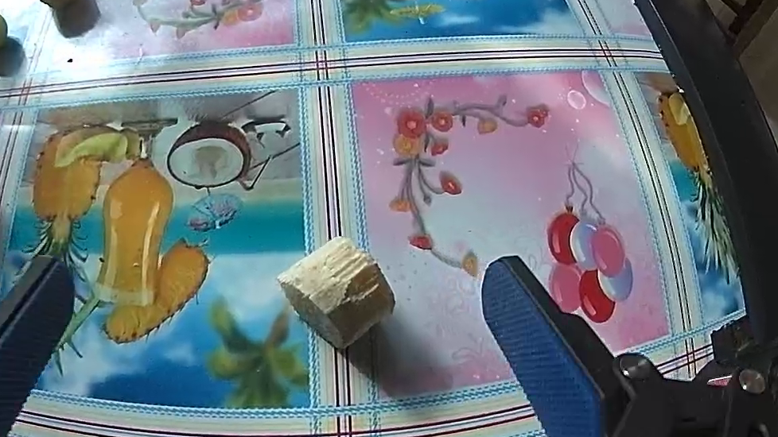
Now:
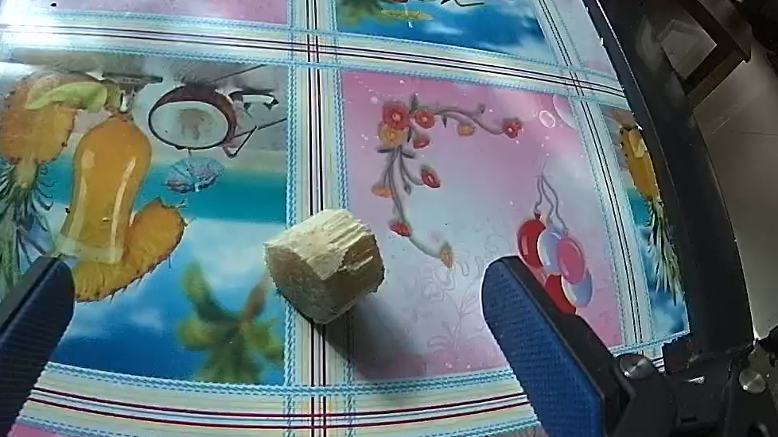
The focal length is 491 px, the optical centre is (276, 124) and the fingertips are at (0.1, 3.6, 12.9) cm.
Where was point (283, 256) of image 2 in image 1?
[292, 291]
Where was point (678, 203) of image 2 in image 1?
[727, 170]
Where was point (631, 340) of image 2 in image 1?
[678, 329]
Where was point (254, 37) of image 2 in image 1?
[263, 63]
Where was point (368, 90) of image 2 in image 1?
[381, 100]
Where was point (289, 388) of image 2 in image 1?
[315, 409]
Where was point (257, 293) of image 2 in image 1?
[281, 321]
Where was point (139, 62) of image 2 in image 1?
[154, 106]
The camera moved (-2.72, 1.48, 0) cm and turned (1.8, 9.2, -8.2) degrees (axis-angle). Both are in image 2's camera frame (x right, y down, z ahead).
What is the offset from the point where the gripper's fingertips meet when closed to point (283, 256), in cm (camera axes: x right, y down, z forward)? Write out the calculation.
Same point in image 1: (292, 291)
Lens distortion: small
With the camera's turn undone = (292, 291) rotated by (-1.8, -9.2, 8.2) degrees = (187, 305)
Shift in x = 187 - 283 = -96 px
Pixels from centre = 187 - 276 = -89 px
Depth = (focal length * move right - pixels from centre * move ahead) / shift = (491 * (-2.72) - (-89) * 0) / (-96) = (-1335.52 - 0) / (-96) = -1335.52 / (-96) = 13.9 cm
Right of the camera = (x - centre x) * depth / focal length = (283 - 276) * 13.9 / 491 = 0.2 cm
Down from the camera = (y - centre y) * depth / focal length = (256 - 124) * 13.9 / 491 = 3.7 cm
From the fingertips = (right, down, depth) - fingertips = (0.2, 3.7, 13.9) - (0.1, 3.6, 12.9) = (0.1, 0.1, 1.0) cm
Between the fingers? maybe
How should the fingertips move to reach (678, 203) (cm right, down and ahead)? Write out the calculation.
Same point in image 1: (727, 170)
Lens distortion: too large to triangulate
Depth ~ 18.6 cm
Right of the camera ~ 20.7 cm
Down from the camera ~ 4.1 cm
From the fingertips = (right, down, depth) - fingertips = (20.7, 4.1, 18.6) - (0.1, 3.6, 12.9) = (20.6, 0.5, 5.7) cm
Between the fingers? no
